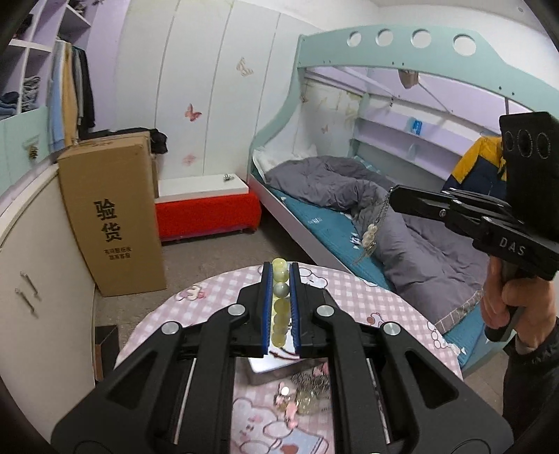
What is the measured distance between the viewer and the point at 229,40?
113.4 cm

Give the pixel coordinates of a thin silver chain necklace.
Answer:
(384,207)

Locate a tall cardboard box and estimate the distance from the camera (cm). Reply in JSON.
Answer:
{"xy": [108, 217], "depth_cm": 73.2}

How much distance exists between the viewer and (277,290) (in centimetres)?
11.4

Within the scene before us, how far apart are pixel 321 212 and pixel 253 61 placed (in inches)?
48.02

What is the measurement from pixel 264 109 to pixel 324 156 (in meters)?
0.63

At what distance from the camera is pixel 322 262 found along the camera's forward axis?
1.07 m

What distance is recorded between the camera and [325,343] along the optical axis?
64 millimetres

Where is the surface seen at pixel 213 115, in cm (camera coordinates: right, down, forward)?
(-49.4, -73.4, 140.4)

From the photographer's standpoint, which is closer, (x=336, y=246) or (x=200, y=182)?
(x=336, y=246)

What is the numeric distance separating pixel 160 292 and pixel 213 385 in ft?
4.19

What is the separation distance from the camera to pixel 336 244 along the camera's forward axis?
1025 mm

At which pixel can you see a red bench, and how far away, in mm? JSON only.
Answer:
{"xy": [210, 213], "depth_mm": 1395}

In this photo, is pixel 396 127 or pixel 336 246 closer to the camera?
pixel 336 246

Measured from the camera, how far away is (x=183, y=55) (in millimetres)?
1050

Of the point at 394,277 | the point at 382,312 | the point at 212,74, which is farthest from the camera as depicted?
the point at 212,74

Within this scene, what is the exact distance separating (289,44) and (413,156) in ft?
4.60

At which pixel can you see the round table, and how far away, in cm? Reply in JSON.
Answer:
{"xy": [367, 297], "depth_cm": 38.0}

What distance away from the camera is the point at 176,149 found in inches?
54.71

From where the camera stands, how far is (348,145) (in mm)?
2178

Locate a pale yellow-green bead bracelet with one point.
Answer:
[280, 307]

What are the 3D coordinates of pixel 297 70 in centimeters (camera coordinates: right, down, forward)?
(12.8, -117.6, 146.3)
